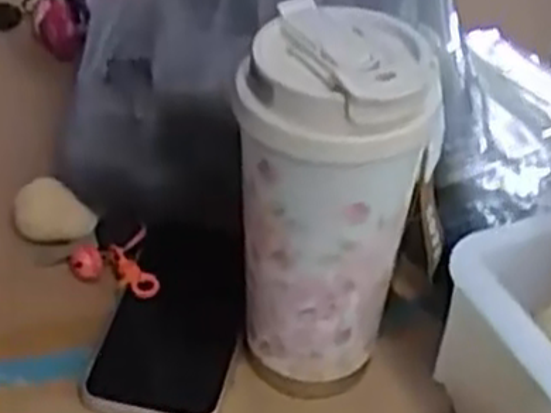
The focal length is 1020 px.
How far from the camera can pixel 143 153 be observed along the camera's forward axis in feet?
1.956

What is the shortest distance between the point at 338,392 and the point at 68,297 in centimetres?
16.4

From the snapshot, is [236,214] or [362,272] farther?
[236,214]

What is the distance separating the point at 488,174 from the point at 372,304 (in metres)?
0.151

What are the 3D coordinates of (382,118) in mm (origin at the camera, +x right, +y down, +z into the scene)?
(42, -35, 421)

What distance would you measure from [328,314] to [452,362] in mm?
74

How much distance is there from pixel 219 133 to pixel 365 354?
138 mm

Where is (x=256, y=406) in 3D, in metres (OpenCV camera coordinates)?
(-0.010, 0.102, 0.520)

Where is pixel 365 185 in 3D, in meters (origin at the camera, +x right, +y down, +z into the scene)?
(0.037, -0.008, 0.438)

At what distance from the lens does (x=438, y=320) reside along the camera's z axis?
529 millimetres

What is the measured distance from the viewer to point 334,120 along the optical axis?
42.0 centimetres

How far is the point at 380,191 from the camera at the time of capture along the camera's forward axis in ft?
1.462

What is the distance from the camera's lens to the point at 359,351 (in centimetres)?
51.3

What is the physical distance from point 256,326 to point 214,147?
10.5 centimetres

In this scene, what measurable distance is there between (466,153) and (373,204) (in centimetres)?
16.9

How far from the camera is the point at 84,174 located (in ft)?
2.095

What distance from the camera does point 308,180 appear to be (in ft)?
1.421

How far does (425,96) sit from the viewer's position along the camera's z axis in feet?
1.390

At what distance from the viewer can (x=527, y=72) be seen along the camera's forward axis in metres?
0.755
